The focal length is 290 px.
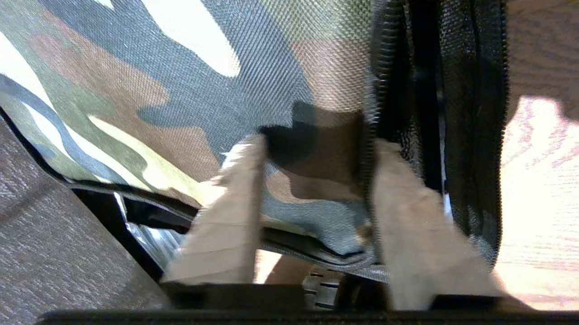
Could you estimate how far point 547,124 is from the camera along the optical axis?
239mm

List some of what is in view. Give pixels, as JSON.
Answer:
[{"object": "lid", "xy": [181, 90]}]

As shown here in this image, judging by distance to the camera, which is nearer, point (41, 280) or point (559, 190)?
point (559, 190)

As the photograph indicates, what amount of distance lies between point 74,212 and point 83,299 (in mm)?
160

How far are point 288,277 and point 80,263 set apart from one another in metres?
0.39

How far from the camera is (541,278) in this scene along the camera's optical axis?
0.32 metres

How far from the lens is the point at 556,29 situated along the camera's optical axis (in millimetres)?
205

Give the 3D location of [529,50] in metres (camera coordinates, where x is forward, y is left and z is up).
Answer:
(0.218, -0.181, 0.087)

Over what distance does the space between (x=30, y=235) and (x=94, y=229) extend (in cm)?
9.6

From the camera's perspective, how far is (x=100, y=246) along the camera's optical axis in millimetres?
568

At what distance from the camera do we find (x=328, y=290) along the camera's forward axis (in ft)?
1.21

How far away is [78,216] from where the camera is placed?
1.782 feet

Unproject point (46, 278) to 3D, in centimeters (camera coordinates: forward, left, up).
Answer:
(49.5, 41.6, -19.5)

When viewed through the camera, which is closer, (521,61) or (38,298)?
(521,61)

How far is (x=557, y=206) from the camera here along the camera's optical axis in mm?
270

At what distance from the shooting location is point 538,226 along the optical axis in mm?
289

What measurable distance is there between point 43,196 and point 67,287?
169 millimetres

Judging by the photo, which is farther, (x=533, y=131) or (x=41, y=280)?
(x=41, y=280)
